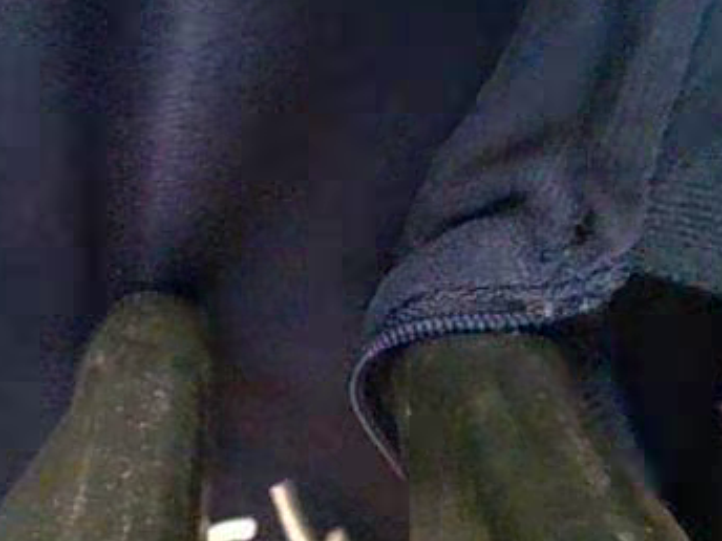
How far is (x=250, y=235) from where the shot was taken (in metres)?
0.099

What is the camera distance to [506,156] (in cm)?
8.7

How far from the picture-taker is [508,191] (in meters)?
0.086

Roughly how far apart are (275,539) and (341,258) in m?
0.042

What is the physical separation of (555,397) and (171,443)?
0.031 m

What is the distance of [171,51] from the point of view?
8.7cm

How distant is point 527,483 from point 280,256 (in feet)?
0.149

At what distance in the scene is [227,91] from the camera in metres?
0.089

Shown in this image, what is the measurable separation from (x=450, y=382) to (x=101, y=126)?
0.152 feet

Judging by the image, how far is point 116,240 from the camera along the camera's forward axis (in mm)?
96

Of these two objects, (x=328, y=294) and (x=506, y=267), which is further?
(x=328, y=294)

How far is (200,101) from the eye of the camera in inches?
3.53

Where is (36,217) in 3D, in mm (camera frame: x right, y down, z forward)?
(-36, -6, 92)

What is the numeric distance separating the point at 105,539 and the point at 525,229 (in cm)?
4.8

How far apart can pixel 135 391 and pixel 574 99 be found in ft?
0.163

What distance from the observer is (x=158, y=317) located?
0.085 metres

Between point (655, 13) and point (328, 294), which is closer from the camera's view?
point (655, 13)

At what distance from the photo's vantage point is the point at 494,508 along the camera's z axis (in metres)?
0.065

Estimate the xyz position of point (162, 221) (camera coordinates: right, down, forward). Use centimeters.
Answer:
(-2.3, -0.6, 9.6)

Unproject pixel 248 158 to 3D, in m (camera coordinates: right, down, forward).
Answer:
(-0.013, -0.012, 0.094)
